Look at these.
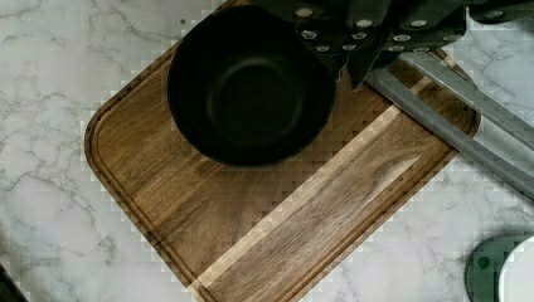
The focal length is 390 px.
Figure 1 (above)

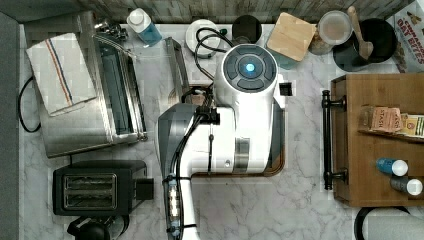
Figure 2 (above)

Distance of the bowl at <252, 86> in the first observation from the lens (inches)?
17.7 inches.

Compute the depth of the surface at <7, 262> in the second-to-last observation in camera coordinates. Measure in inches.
17.8 inches.

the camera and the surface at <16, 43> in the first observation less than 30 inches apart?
Yes.

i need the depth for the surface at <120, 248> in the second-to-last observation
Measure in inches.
17.6 inches.

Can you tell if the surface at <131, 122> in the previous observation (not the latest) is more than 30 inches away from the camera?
No.

